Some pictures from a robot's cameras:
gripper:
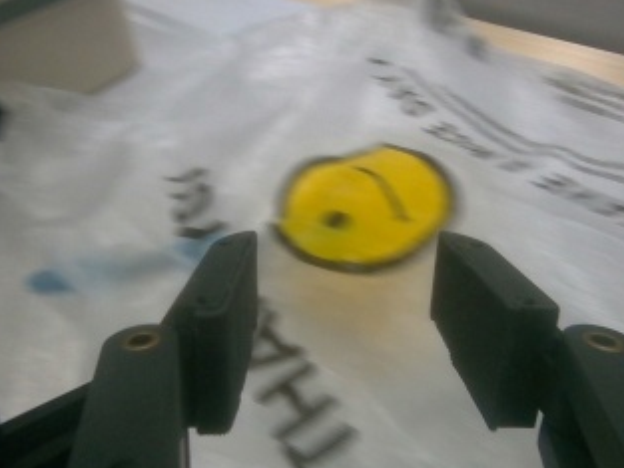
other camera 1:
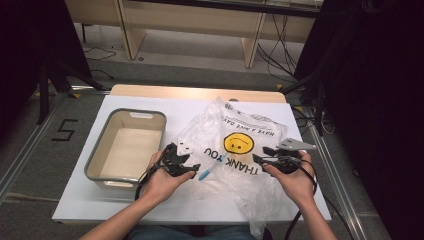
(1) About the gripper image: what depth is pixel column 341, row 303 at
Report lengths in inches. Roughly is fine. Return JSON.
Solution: {"result_in": 9}
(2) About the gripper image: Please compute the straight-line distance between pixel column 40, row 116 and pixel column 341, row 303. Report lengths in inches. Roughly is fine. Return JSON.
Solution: {"result_in": 11}
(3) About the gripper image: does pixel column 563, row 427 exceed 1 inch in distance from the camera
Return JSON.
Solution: {"result": true}
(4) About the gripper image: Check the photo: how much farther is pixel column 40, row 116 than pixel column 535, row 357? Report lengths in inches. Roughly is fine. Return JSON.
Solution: {"result_in": 10}
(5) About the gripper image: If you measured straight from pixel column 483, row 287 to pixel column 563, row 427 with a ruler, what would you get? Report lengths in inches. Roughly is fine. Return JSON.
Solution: {"result_in": 1}
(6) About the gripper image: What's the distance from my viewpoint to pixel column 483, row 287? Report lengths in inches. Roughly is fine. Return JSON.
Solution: {"result_in": 3}
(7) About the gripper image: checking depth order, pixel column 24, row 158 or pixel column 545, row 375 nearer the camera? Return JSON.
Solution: {"result": "pixel column 545, row 375"}
